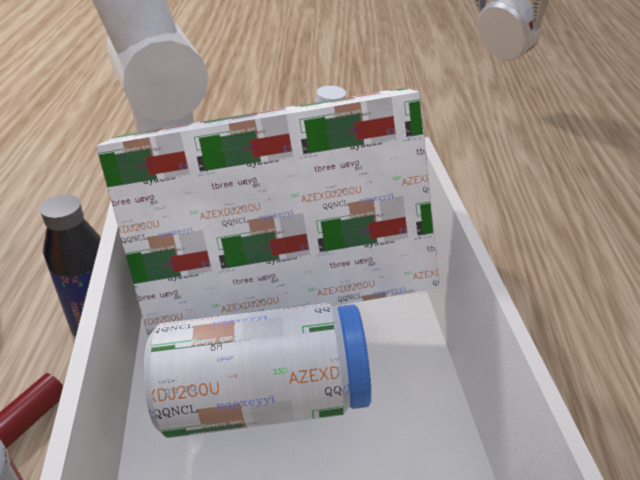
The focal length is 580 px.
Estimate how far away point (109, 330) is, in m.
0.423
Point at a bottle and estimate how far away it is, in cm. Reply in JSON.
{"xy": [69, 253], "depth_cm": 46.4}
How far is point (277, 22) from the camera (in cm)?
115.1
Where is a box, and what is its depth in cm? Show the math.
Pixel: (276, 208)
Endpoints: (121, 238), (429, 187)
Span in pixels = √((429 - 121)² + (238 - 187)²) = 312 px
Physical span ≈ 24.0 cm
Distance from the camera = focal length × physical span / span in pixels = 580 × 24.0 / 312 = 44.6 cm
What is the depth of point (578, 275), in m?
0.621
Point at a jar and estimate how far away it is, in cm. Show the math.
Pixel: (256, 369)
Endpoints: (144, 383), (367, 355)
Span in pixels = √((367 - 144)² + (383 - 355)²) = 225 px
Physical span ≈ 14.5 cm
Distance from the camera = focal length × physical span / span in pixels = 580 × 14.5 / 225 = 37.4 cm
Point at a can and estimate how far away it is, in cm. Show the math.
Pixel: (508, 28)
Endpoints: (478, 30), (540, 30)
Span in pixels = 540 - 478 = 62 px
Physical span ≈ 8.5 cm
Distance from the camera = focal length × physical span / span in pixels = 580 × 8.5 / 62 = 79.5 cm
